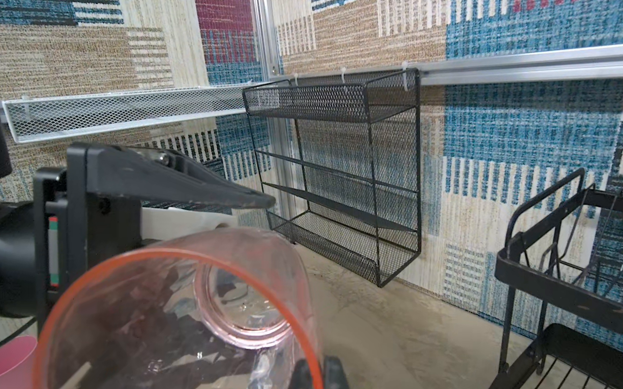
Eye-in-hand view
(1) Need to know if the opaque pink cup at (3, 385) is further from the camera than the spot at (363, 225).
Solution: no
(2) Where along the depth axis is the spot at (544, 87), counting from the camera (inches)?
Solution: The spot at (544, 87) lies at roughly 16 in from the camera.
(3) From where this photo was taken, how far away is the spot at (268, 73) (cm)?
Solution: The spot at (268, 73) has a depth from the camera of 78 cm.
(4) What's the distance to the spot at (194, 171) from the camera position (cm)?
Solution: The range from the camera to the spot at (194, 171) is 19 cm.
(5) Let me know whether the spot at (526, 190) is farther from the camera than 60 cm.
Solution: no
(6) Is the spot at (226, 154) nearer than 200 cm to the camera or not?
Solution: yes
